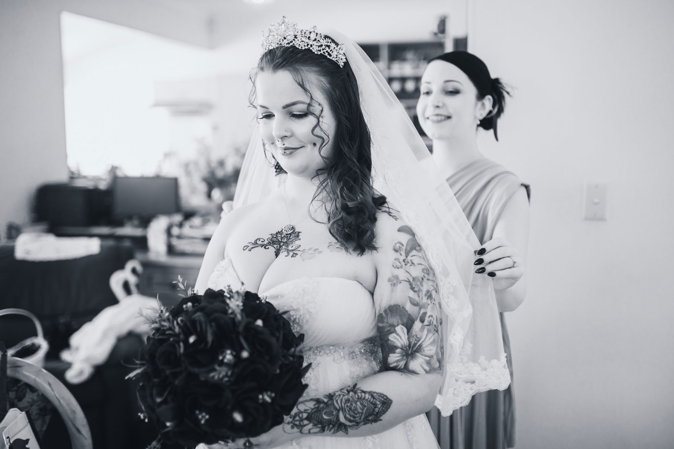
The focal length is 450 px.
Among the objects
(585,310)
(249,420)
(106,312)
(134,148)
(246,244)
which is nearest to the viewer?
(249,420)

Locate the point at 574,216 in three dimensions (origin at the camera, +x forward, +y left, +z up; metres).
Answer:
(1.67, -0.87, 0.03)

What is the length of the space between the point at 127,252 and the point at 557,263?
2182mm

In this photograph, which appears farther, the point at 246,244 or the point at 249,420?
the point at 246,244

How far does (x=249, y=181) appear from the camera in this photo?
136 cm

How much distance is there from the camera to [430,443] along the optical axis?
3.39 feet

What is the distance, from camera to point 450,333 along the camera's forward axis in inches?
42.3

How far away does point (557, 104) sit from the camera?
163 cm

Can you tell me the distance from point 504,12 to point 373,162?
0.96 meters

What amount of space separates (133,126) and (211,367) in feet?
20.6

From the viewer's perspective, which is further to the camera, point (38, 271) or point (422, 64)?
point (422, 64)

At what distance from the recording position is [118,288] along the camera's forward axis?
7.87 ft

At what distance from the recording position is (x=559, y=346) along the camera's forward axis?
1.71 m

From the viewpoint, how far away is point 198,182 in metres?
4.01

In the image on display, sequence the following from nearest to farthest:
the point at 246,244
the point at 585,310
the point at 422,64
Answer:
the point at 246,244 < the point at 585,310 < the point at 422,64

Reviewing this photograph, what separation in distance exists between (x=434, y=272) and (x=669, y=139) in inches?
46.2

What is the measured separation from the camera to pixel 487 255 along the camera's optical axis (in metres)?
1.10

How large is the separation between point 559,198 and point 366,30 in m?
4.32

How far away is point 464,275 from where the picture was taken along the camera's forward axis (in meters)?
1.13

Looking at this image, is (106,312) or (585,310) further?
(106,312)

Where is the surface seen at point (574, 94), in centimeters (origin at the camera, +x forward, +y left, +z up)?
(161, -85, 46)

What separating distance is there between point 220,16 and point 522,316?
212 inches

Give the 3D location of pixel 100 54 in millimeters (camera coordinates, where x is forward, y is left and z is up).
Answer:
(5901, 3085, 2216)
